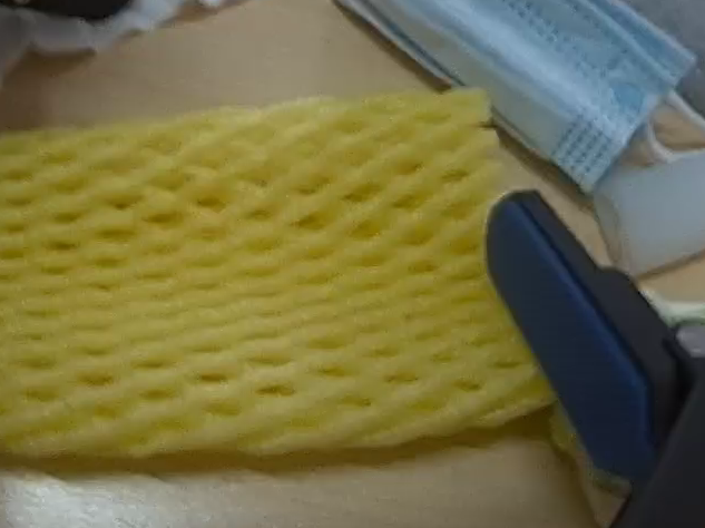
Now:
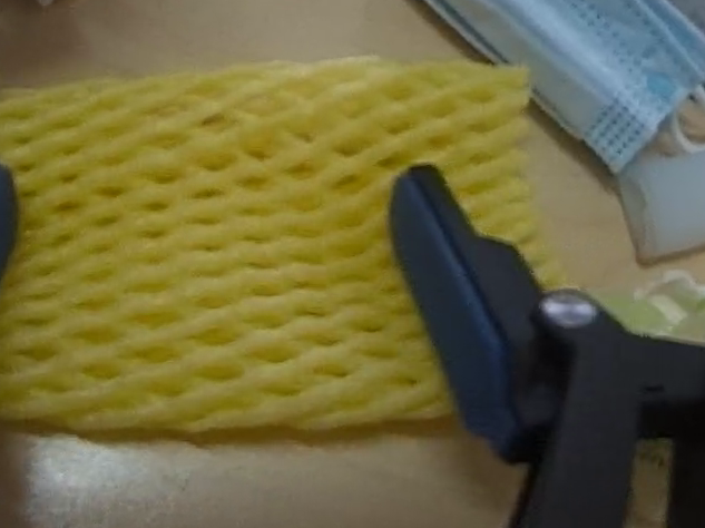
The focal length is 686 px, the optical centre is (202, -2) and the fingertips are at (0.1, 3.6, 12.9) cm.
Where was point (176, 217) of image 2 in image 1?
[128, 272]
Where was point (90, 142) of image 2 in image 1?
[41, 196]
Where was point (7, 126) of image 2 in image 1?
out of view
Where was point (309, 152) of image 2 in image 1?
[264, 196]
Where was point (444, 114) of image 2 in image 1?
[403, 140]
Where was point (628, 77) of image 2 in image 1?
[593, 91]
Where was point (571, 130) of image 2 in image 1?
[537, 150]
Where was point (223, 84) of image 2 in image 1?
[175, 136]
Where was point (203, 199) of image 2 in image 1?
[156, 255]
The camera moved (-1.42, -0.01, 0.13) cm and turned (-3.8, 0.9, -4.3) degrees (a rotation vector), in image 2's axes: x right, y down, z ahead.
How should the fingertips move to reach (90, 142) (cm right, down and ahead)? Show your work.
Same point in image 1: (41, 196)
Lens distortion: too large to triangulate
Depth ≈ 12.4 cm
Right of the camera = (x - centre x) × depth / focal length = (90 - 202) × 12.4 / 686 = -2.0 cm
Down from the camera = (y - centre y) × depth / focal length = (142 - (-2)) × 12.4 / 686 = 2.6 cm
Offset = (right, down, depth) - fingertips = (-2.0, 2.6, 12.4) - (0.1, 3.6, 12.9) = (-2.1, -1.0, -0.5) cm
Between the fingers? maybe
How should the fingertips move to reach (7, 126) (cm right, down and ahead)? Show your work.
Same point in image 1: out of view, so can't triangulate
Depth ≈ 12.6 cm
Right of the camera ≈ -3.7 cm
Down from the camera ≈ 2.5 cm
Offset = (right, down, depth) - fingertips = (-3.7, 2.5, 12.6) - (0.1, 3.6, 12.9) = (-3.8, -1.1, -0.3) cm
Between the fingers? maybe
